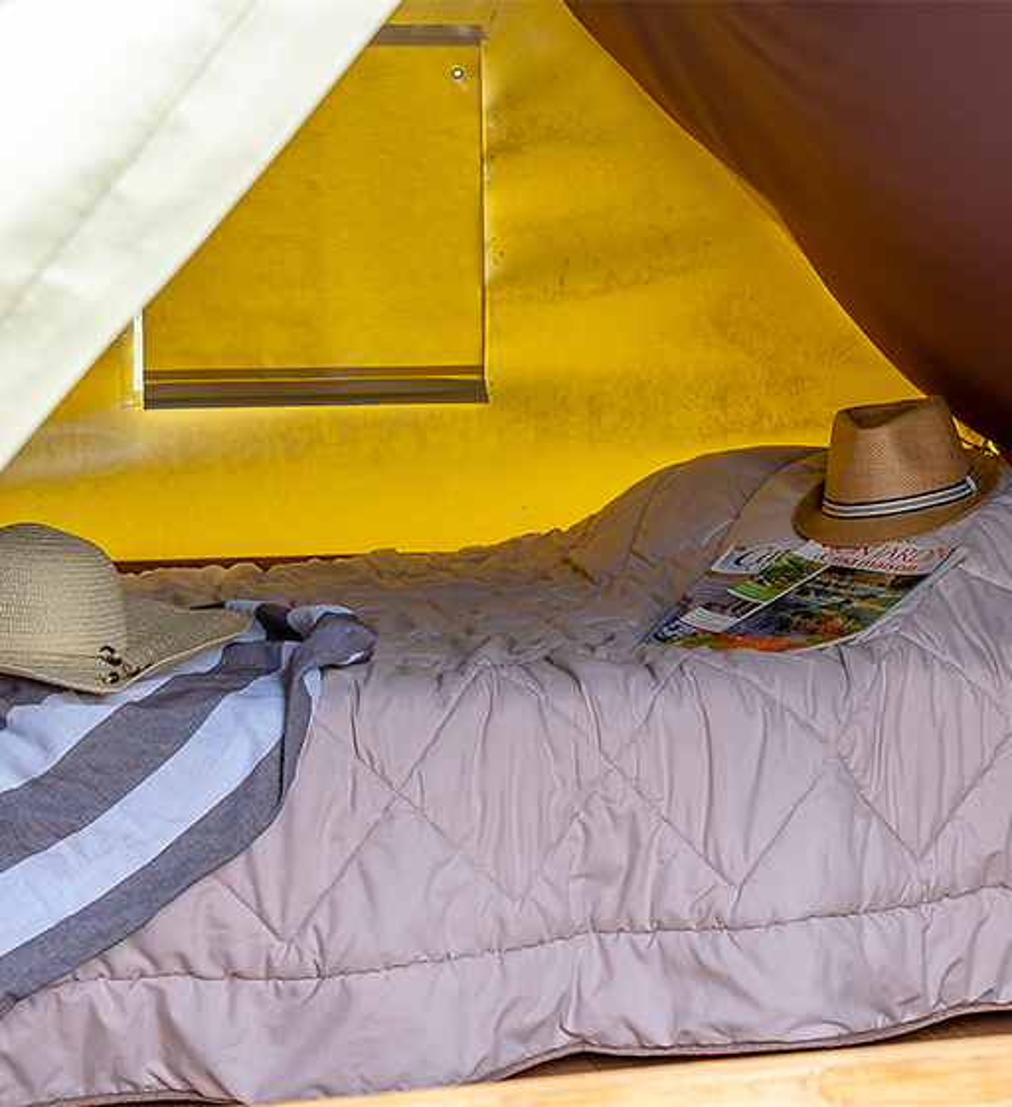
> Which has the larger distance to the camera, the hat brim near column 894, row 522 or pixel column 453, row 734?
hat brim near column 894, row 522
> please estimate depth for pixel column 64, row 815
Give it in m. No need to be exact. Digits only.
1.57
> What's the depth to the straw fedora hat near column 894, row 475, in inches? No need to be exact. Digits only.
85
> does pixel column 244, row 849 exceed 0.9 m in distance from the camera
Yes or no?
yes
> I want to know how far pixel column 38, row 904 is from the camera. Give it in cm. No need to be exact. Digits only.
153
